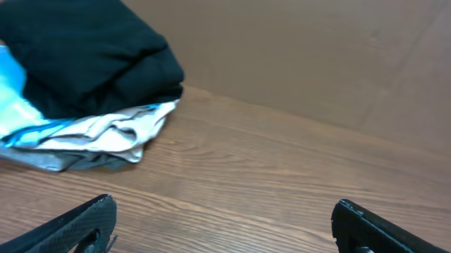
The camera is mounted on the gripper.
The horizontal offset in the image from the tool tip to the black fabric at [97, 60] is 15.8 centimetres to the left.
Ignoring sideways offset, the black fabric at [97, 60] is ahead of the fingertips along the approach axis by 21.6 centimetres.
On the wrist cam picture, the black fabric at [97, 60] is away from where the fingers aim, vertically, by 2.3 centimetres up.
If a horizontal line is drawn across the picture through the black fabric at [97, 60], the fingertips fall below it.
